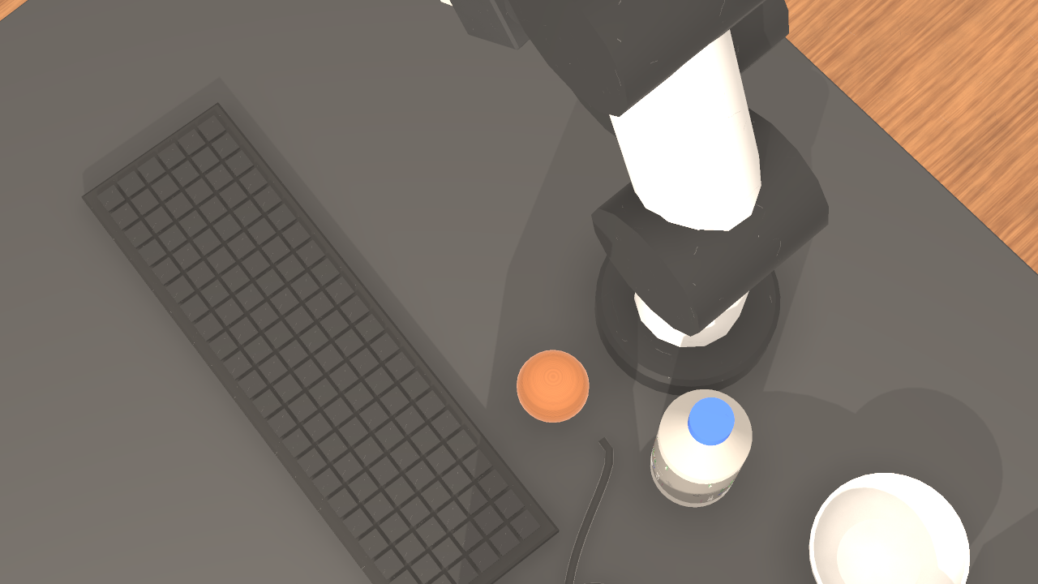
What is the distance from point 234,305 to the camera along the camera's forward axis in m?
1.268

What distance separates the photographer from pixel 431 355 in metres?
1.272

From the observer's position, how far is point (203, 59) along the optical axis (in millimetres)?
1352

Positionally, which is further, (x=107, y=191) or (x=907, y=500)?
(x=107, y=191)

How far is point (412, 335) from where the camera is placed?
127.7cm

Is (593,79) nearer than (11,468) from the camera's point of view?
Yes

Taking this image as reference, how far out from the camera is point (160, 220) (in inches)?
50.80

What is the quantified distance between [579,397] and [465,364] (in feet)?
0.334

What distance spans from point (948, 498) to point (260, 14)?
662mm

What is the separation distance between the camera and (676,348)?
123.5cm

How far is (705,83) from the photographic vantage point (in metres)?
0.945

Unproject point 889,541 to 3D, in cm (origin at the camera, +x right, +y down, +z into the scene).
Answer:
(27.0, 18.2, 122.0)

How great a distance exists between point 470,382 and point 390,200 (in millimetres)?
161

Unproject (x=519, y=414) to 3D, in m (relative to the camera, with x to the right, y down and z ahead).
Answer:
(0.000, 0.092, 1.257)

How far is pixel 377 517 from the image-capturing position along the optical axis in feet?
3.990

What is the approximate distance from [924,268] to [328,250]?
0.459 m

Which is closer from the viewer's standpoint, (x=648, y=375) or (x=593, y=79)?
(x=593, y=79)

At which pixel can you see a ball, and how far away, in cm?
[552,386], 120.8 cm
